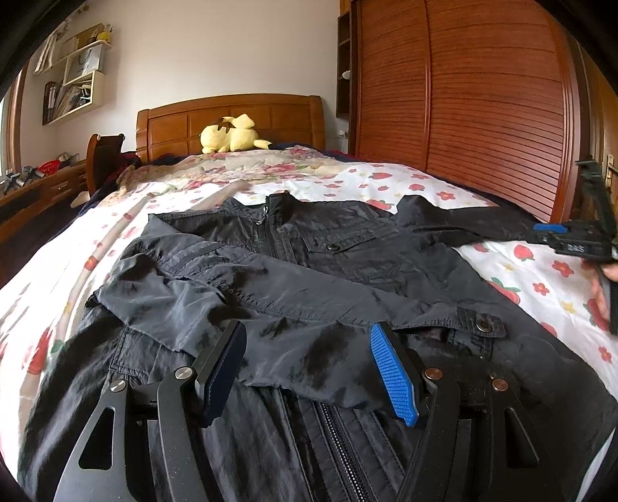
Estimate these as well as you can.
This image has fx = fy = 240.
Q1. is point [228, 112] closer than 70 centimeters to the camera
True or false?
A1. false

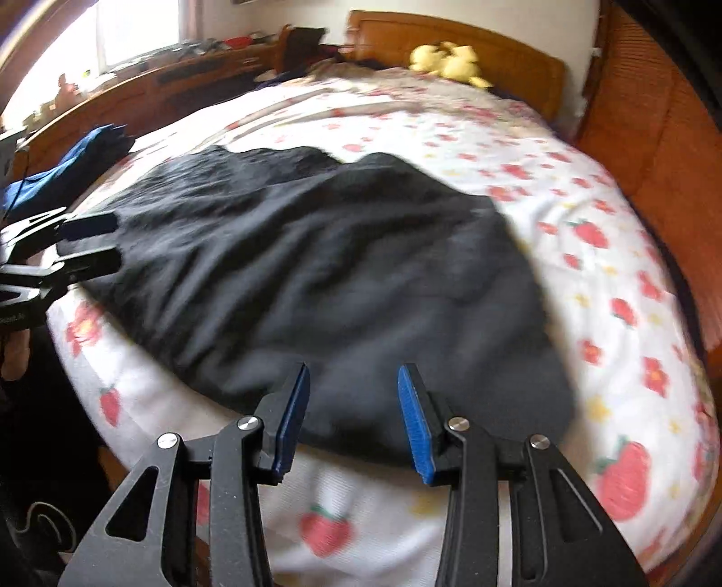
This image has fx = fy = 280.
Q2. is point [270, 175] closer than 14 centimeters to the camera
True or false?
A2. false

